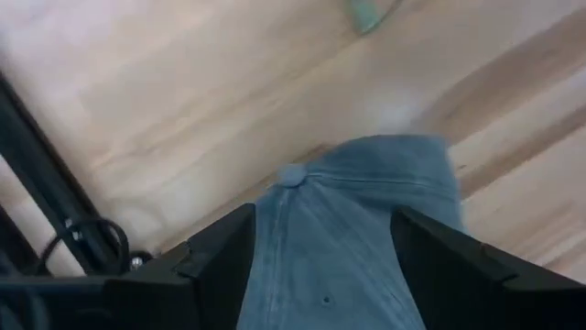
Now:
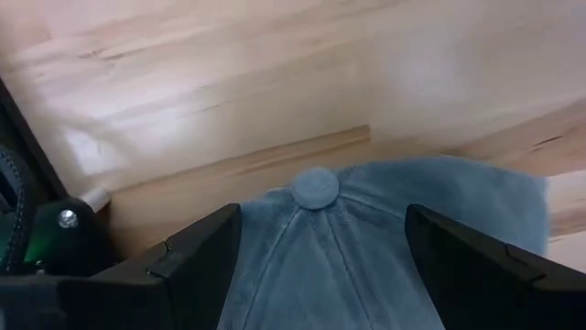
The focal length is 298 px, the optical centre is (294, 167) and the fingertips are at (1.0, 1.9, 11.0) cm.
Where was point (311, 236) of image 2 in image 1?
[299, 203]
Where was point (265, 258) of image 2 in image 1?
[275, 230]
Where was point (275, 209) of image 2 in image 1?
[272, 195]
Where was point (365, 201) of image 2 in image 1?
[325, 174]
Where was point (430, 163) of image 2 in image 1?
[363, 142]
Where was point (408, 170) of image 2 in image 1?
[349, 150]
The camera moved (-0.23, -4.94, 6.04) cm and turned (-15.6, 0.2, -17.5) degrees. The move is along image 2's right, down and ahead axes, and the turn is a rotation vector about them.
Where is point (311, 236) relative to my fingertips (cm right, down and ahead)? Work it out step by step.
In image 1: (299, 203)
Lens distortion: small
Without the rotation = (299, 203) rotated by (15.6, -0.2, 17.5) degrees = (299, 122)
Parallax in y = 122 − 236 = -114 px
Pixels from centre = 122 − 167 = -45 px
Depth = (focal length × move down − pixels from centre × move ahead) / parallax = (298 × (-4.94) − (-45) × 6.04) / (-114) = (-1472.12 − (-271.8)) / (-114) = -1200.32 / (-114) = 10.5 cm
Right of the camera = (x − centre x) × depth / focal length = (311 − 294) × 10.5 / 298 = 0.6 cm
Down from the camera = (y − centre y) × depth / focal length = (236 − 167) × 10.5 / 298 = 2.4 cm
From the fingertips = (right, down, depth) − fingertips = (0.6, 2.4, 10.5) − (1.0, 1.9, 11.0) = (-0.4, 0.5, -0.5) cm
Would the fingertips close on that exact spot? yes
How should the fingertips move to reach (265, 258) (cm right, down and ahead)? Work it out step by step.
In image 1: (275, 230)
Lens distortion: small
Without the rotation = (275, 230) rotated by (15.6, -0.2, 17.5) degrees = (269, 141)
Parallax in y = 141 − 258 = -117 px
Pixels from centre = 141 − 167 = -26 px
Depth = (focal length × move down − pixels from centre × move ahead) / parallax = (298 × (-4.94) − (-26) × 6.04) / (-117) = (-1472.12 − (-157.04)) / (-117) = -1315.08 / (-117) = 11.2 cm
Right of the camera = (x − centre x) × depth / focal length = (265 − 294) × 11.2 / 298 = -1.1 cm
Down from the camera = (y − centre y) × depth / focal length = (258 − 167) × 11.2 / 298 = 3.4 cm
From the fingertips = (right, down, depth) − fingertips = (-1.1, 3.4, 11.2) − (1.0, 1.9, 11.0) = (-2.1, 1.5, 0.2) cm
Would the fingertips close on that exact spot? maybe
